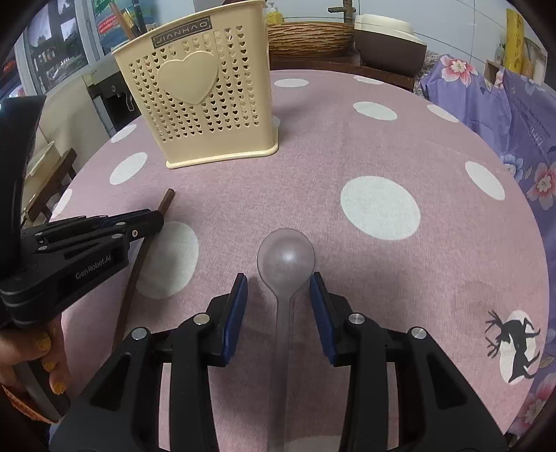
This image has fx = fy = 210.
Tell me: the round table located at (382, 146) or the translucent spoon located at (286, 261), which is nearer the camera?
translucent spoon
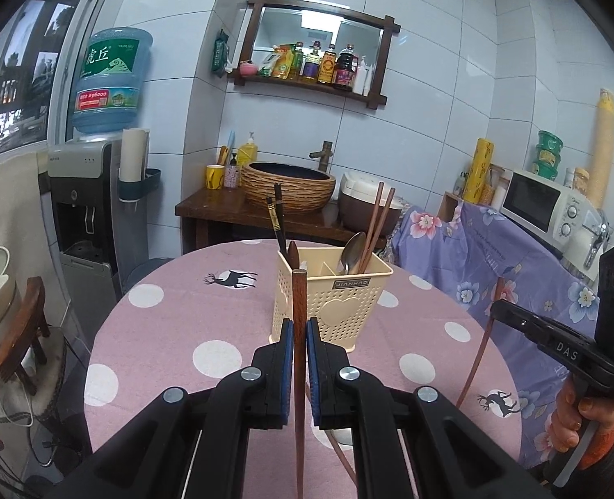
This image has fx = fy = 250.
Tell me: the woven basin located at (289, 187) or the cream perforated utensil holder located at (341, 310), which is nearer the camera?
cream perforated utensil holder
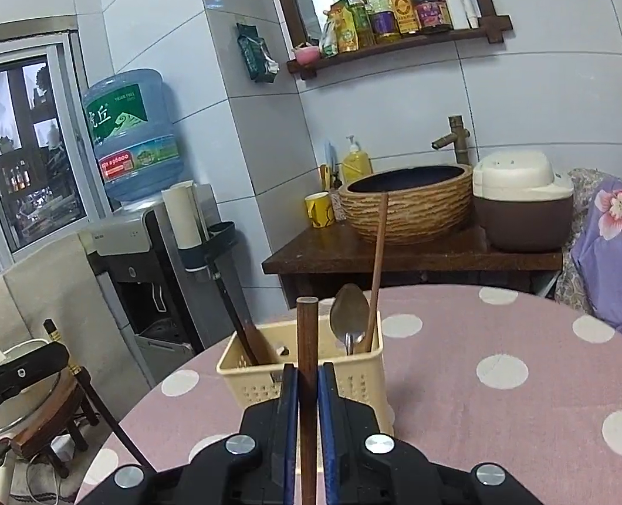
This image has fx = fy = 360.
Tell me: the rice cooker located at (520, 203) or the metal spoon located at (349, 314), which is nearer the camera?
metal spoon
